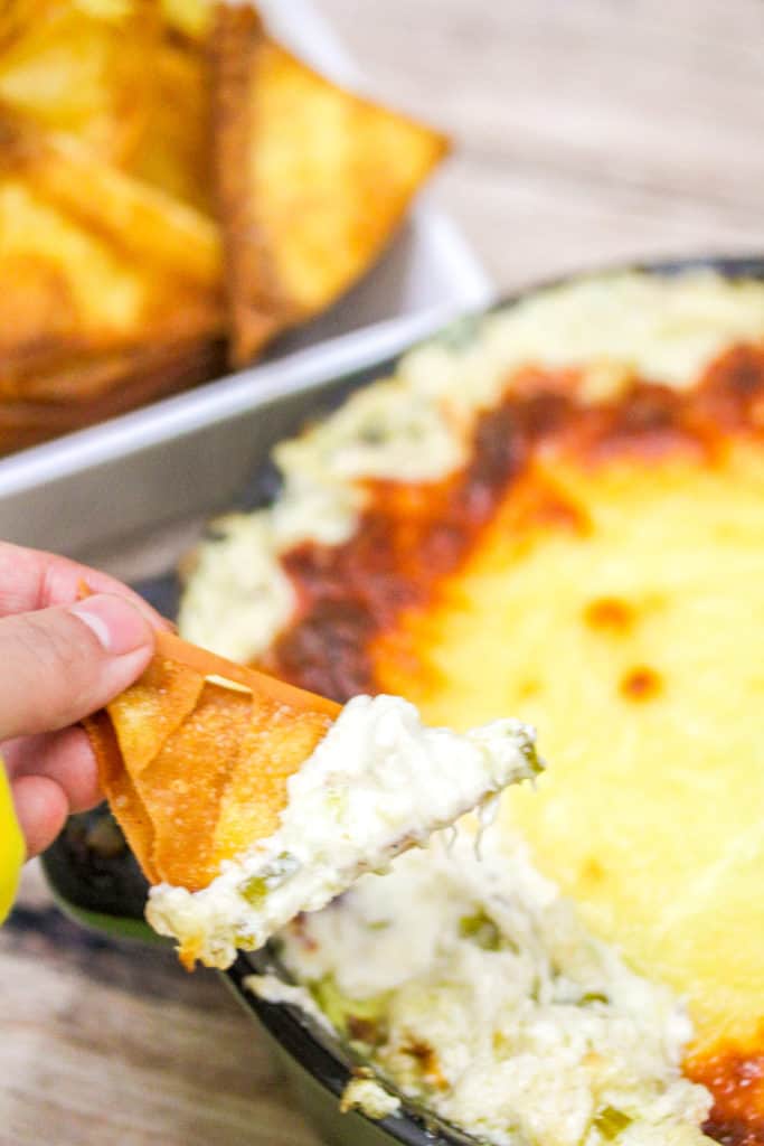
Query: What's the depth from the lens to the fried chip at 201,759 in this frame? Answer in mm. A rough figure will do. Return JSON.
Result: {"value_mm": 317}
